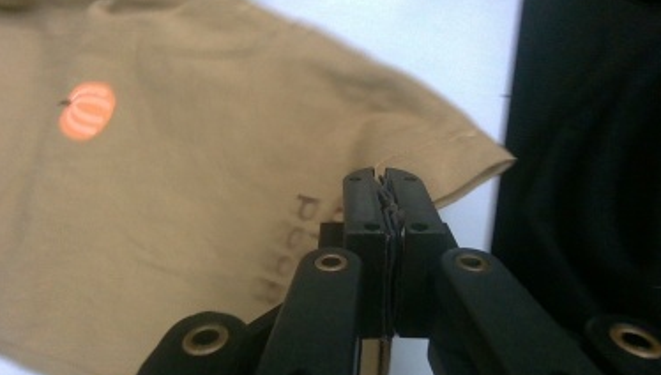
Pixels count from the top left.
> The point at 400,361 and the orange pumpkin near 85,110: which of them is farther from the lens?
the orange pumpkin near 85,110
> Pick the nearer of the point at 513,336 and the point at 283,91.
the point at 513,336
> Range to the point at 474,306? No need to be exact. Don't use digits.
six centimetres
> Depth-wise, which is further back, the point at 136,211 or the point at 440,55?
the point at 440,55
